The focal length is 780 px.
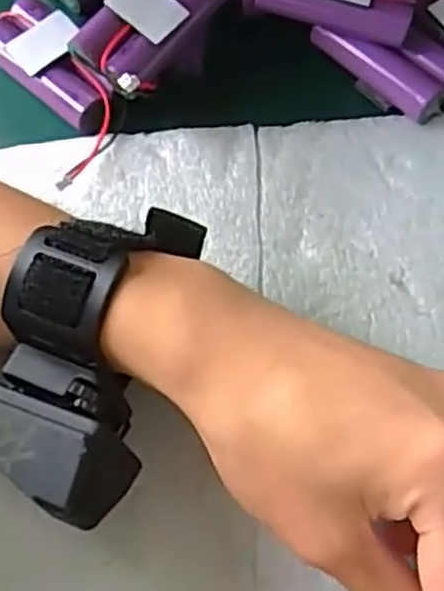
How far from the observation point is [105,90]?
334 millimetres

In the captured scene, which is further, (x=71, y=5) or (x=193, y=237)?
(x=71, y=5)

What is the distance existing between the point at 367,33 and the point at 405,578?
21.6 cm

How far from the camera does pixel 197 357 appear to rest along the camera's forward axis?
0.225m

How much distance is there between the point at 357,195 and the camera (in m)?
0.316

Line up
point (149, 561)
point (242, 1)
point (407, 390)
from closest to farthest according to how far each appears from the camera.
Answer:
1. point (407, 390)
2. point (149, 561)
3. point (242, 1)

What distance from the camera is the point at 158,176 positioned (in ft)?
1.069

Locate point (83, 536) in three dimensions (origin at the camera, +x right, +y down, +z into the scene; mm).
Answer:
(-47, 82, 273)

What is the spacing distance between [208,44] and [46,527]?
8.28 inches

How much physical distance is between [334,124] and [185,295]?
13.2 cm

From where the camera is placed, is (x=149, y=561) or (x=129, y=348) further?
(x=149, y=561)

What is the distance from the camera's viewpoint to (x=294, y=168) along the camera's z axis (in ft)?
1.057

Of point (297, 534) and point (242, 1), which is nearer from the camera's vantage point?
point (297, 534)

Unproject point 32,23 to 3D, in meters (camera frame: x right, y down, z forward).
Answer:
(-0.084, -0.121, 0.345)

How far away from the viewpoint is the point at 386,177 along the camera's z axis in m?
0.319

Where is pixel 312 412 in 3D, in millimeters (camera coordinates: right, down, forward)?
(25, 31, 211)

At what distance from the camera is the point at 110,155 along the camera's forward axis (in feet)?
1.081

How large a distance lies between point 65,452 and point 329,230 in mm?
137

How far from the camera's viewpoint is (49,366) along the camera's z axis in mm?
256

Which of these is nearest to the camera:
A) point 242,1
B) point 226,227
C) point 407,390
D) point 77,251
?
point 407,390

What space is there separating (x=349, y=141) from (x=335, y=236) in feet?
0.152

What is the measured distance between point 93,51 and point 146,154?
4.7 cm

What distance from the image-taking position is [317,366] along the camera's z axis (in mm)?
220
